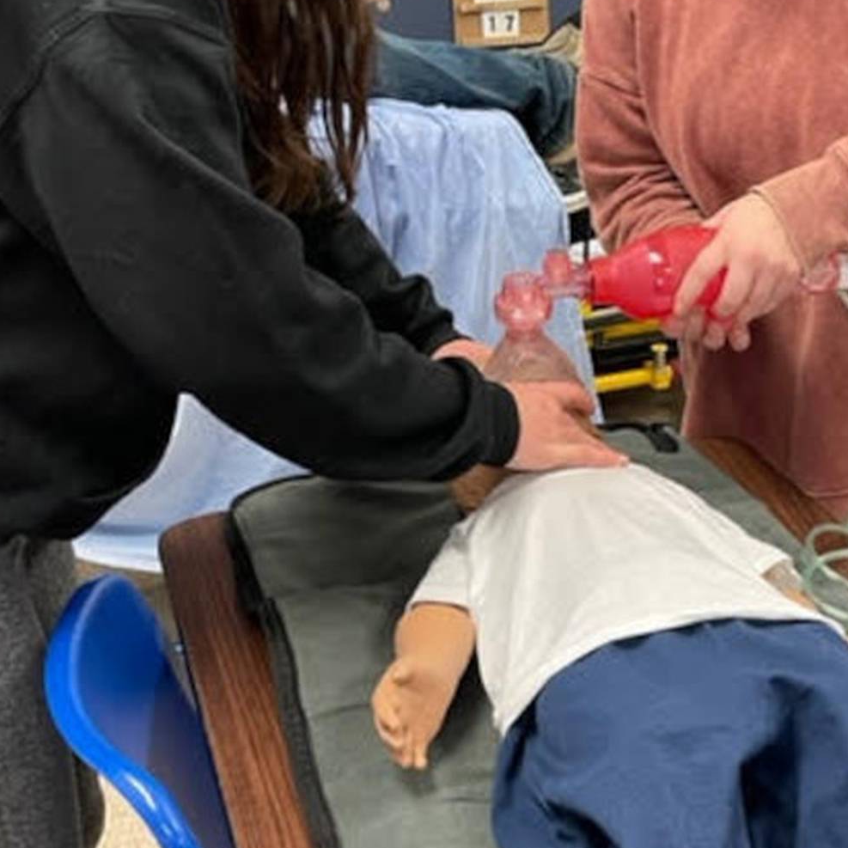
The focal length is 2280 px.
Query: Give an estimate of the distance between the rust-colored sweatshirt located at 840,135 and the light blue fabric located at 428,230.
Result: 3.8 ft.
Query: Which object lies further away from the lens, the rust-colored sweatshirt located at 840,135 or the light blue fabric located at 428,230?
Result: The light blue fabric.
